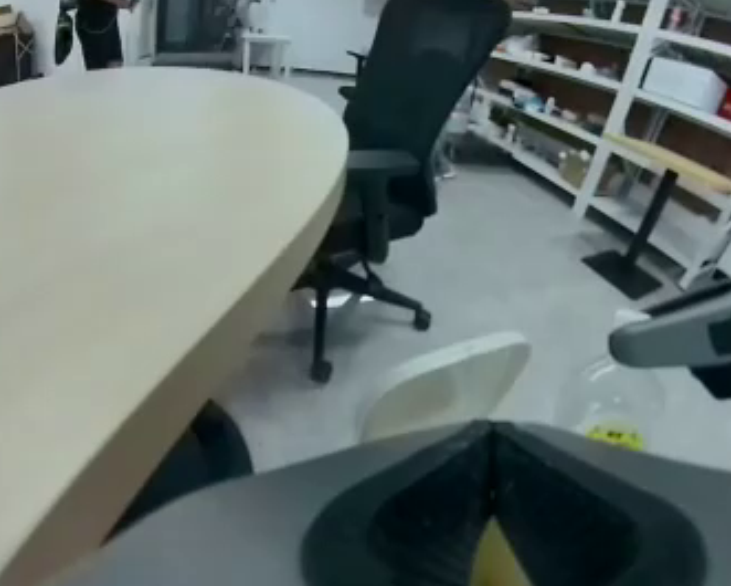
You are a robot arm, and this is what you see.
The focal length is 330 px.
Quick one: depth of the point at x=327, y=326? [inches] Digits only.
43.6
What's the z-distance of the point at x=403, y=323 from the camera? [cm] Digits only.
112.6
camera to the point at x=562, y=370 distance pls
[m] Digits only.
0.968
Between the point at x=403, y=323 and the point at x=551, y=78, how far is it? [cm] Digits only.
301.2
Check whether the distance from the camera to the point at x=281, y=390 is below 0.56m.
Nope.
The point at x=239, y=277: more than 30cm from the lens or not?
Nope.
